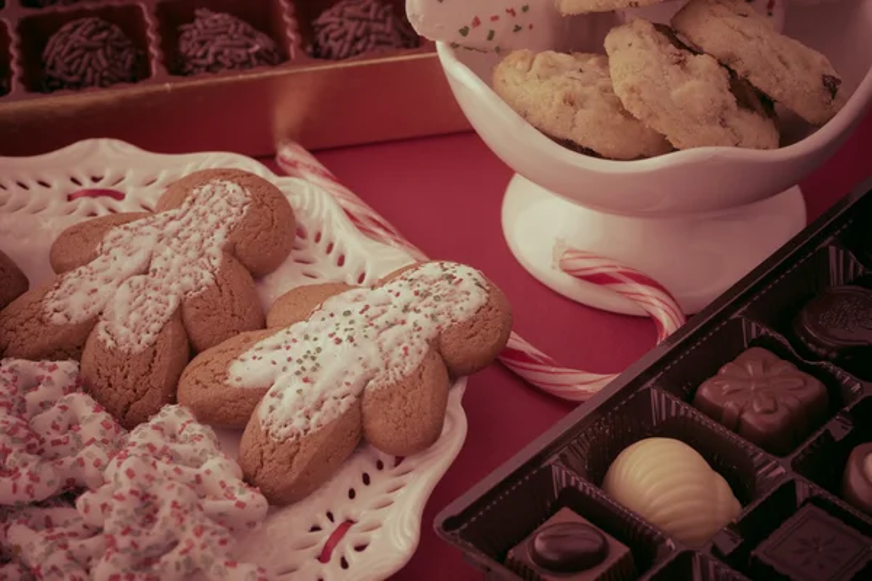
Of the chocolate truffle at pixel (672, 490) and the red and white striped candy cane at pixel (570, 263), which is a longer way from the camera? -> The red and white striped candy cane
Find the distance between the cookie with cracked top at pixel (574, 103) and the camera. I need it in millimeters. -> 458 millimeters
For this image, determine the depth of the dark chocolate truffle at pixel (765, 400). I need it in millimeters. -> 427 millimeters
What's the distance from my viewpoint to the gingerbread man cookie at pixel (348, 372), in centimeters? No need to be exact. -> 45 centimeters
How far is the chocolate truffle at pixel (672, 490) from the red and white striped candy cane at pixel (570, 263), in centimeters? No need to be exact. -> 10 centimeters
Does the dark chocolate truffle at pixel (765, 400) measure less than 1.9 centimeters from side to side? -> No
